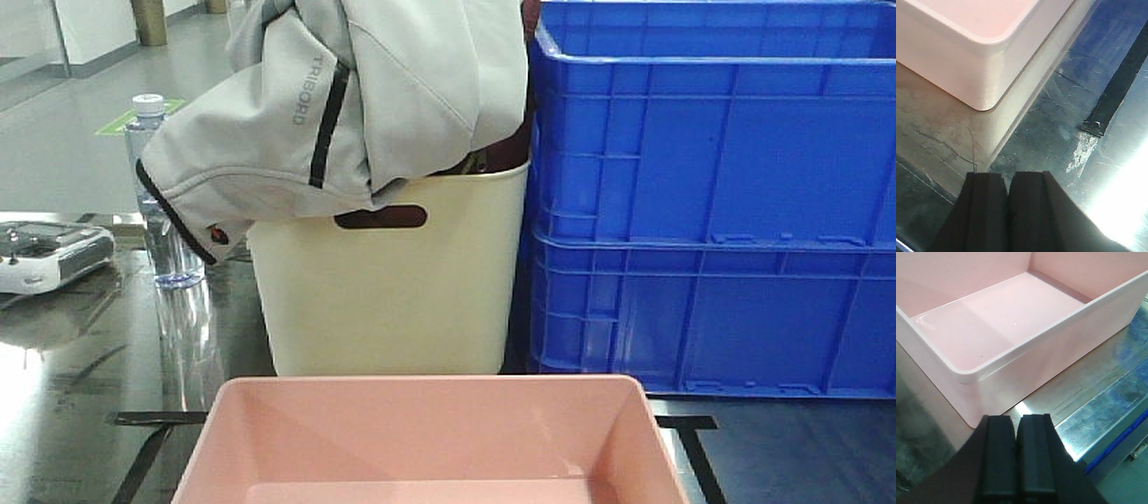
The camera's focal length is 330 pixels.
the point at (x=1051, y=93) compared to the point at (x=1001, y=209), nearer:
the point at (x=1001, y=209)
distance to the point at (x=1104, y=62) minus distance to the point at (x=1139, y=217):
5.9cm
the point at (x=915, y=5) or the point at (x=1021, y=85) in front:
the point at (x=915, y=5)
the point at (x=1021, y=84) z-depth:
26.9cm
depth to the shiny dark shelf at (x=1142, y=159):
25.1cm
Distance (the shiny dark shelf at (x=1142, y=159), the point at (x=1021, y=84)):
10.8cm
